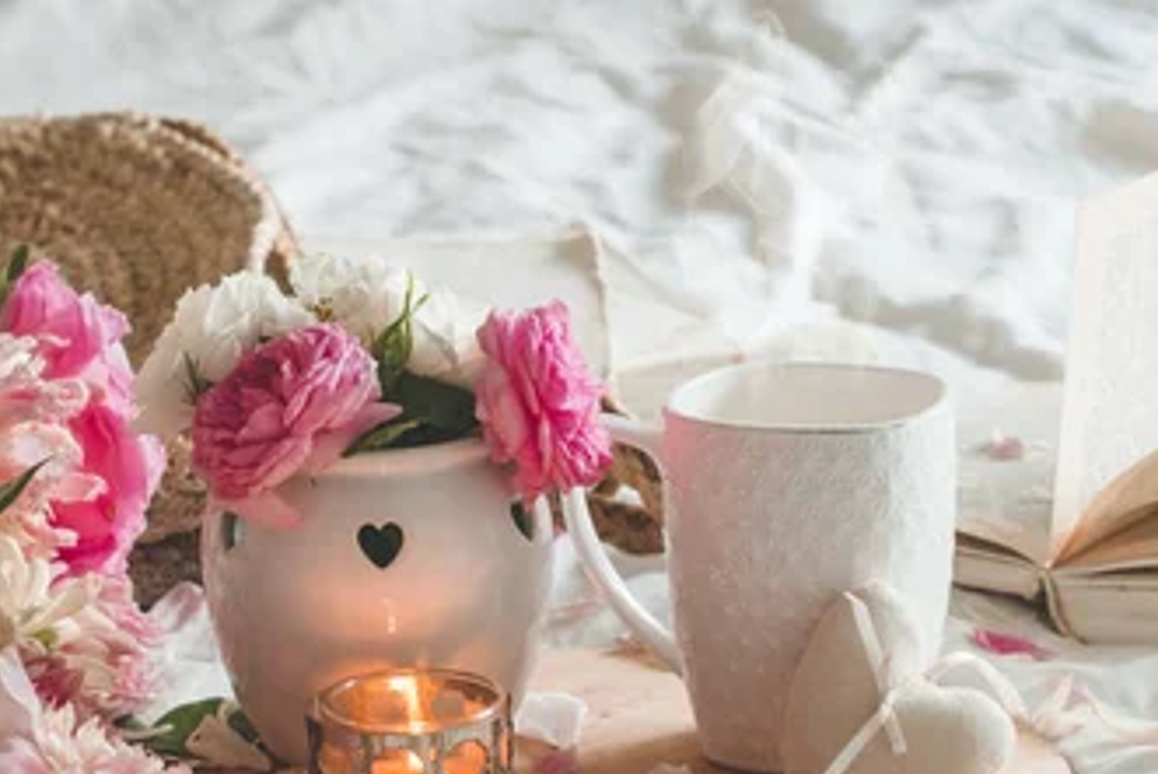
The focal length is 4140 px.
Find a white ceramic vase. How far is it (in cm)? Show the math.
Location: (379, 583)
Endpoints: (215, 632), (551, 527)
Apparent size = √((551 - 215)² + (632 - 527)²) = 352 px
Physical size ≈ 9.2 cm
Distance = focal length × physical size / apparent size = 4140 × 9.2 / 352 = 108.2 cm
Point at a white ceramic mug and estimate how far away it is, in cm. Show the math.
Location: (785, 527)
Endpoints: (690, 702), (890, 369)
Apparent size = √((890 - 690)² + (702 - 369)²) = 388 px
Physical size ≈ 10.2 cm
Distance = focal length × physical size / apparent size = 4140 × 10.2 / 388 = 108.8 cm
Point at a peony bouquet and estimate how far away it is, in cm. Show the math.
Location: (365, 383)
Endpoints: (141, 372), (599, 394)
Apparent size = √((599 - 141)² + (394 - 372)²) = 459 px
Physical size ≈ 11.8 cm
Distance = focal length × physical size / apparent size = 4140 × 11.8 / 459 = 106.4 cm
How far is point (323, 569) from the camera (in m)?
1.073
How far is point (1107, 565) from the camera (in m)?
1.267
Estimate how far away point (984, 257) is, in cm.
169.9
